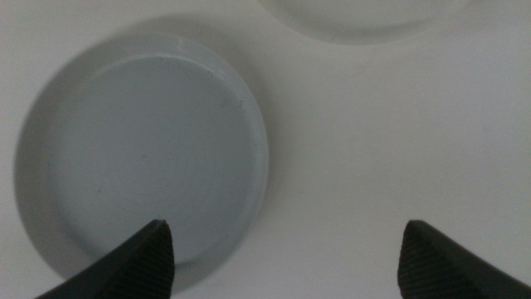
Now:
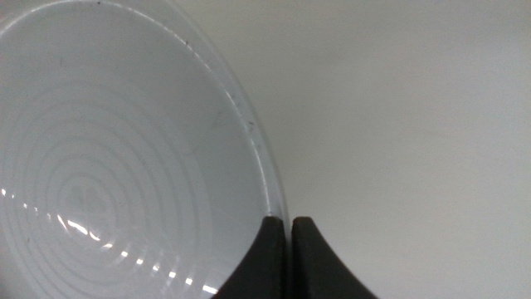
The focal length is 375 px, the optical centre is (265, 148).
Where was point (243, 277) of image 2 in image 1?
on the gripper
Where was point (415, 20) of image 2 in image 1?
out of view
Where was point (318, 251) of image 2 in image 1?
on the gripper
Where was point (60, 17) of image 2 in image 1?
out of view
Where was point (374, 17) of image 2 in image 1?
out of view
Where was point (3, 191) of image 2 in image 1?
out of view
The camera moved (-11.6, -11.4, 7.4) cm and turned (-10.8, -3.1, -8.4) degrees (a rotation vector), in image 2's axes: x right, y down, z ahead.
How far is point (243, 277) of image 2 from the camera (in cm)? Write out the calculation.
Match in image 1: it moves with the camera, so can't triangulate
Depth ≈ 8.2 cm
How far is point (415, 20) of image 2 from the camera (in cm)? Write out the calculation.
Match in image 1: out of view, so can't triangulate
Depth ≈ 18.8 cm
